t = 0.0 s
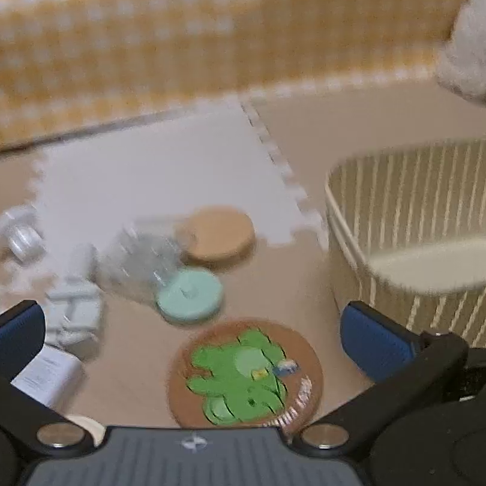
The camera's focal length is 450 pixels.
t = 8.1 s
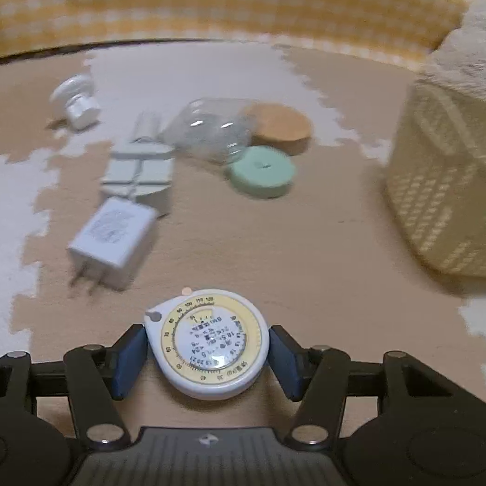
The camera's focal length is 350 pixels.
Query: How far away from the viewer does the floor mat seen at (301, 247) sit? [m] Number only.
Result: 0.22
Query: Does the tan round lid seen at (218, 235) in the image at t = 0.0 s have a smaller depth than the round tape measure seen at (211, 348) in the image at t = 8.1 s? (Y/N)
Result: N
